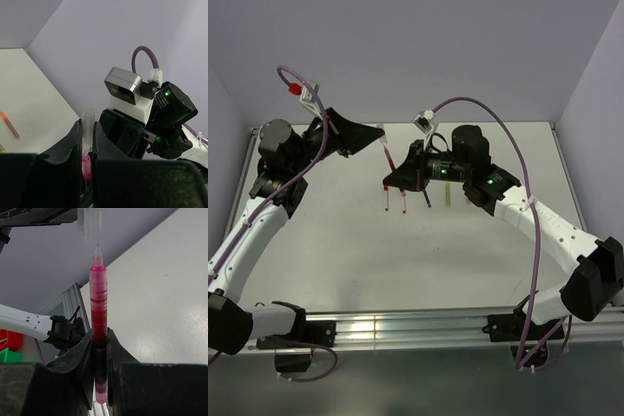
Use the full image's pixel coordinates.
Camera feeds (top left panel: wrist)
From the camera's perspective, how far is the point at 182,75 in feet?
2.342

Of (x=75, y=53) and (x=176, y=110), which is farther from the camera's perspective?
(x=75, y=53)

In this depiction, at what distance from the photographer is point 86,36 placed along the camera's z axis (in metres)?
0.767

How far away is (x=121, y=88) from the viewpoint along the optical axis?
0.660 feet

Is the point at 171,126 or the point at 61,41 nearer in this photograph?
the point at 171,126

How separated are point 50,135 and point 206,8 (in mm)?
739

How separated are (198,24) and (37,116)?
0.702m

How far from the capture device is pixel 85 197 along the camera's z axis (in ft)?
0.629

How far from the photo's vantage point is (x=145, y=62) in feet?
2.416

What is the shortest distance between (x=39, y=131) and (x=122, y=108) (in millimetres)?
480

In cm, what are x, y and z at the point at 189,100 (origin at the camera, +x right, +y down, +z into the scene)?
(13.7, -0.6, 27.8)

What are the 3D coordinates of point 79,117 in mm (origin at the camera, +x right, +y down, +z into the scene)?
(-126, 73, 879)

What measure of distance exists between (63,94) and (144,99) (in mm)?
726

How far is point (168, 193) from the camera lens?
31 mm

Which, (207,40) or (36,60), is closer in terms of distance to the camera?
(207,40)

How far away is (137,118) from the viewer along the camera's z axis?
0.228 meters

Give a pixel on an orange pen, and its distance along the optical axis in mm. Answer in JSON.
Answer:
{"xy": [9, 124], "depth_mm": 539}

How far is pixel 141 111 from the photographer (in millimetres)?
222

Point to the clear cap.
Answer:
[87,124]
